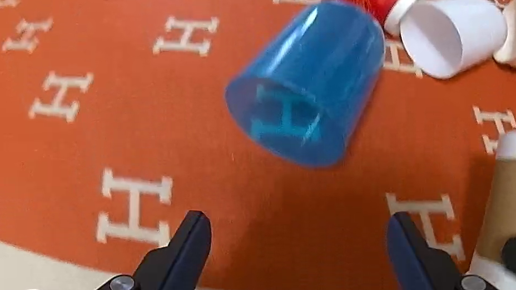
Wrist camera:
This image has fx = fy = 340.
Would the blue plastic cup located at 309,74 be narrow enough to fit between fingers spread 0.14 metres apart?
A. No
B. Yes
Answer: B
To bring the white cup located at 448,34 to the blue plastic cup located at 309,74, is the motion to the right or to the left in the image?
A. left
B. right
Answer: A
